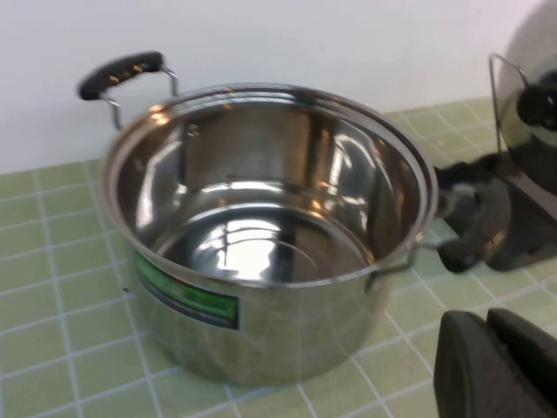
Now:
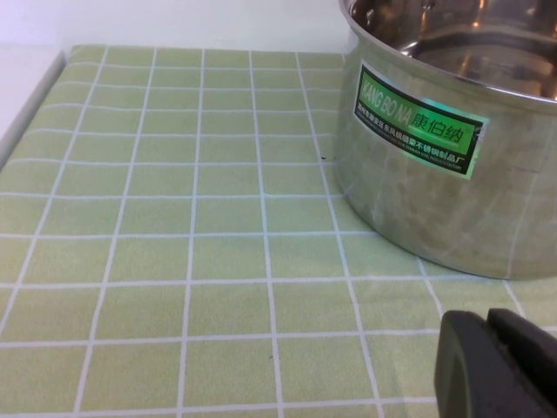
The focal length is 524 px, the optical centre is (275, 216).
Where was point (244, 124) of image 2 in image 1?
[40, 268]
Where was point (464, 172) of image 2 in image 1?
[236, 328]
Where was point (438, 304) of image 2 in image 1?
out of view
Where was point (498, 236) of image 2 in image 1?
[279, 362]
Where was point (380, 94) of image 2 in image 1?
[153, 272]
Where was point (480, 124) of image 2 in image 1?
[237, 298]
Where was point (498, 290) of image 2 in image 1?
[293, 393]
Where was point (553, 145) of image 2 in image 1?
[296, 305]
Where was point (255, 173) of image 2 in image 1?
[59, 328]
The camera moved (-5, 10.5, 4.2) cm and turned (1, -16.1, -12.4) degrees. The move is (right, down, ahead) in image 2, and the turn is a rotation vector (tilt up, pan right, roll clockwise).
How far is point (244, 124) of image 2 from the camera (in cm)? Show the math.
Match in image 1: (40, 268)
Lens distortion: small
Corrected for the turn = (40, 268) rotated by (-1, 16.1, 12.4) degrees = (194, 240)
Shift in y = 240 - 124 = 116 px
Pixels from centre = 240 - 216 = 24 px
Depth = (focal length × move down - pixels from centre × move ahead) / shift = (524 × 10.5 - 24 × 4.2) / 116 = (5502 - 100.8) / 116 = 5401.2 / 116 = 46.6 cm
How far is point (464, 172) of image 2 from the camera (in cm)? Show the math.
Match in image 1: (236, 328)
Lens distortion: small
Corrected for the turn = (236, 328) rotated by (-1, 16.1, 12.4) degrees = (359, 344)
Shift in y = 344 - 172 = 172 px
Pixels from centre = 344 - 216 = 128 px
Depth = (focal length × move down - pixels from centre × move ahead) / shift = (524 × 10.5 - 128 × 4.2) / 172 = (5502 - 537.6) / 172 = 4964.4 / 172 = 28.9 cm
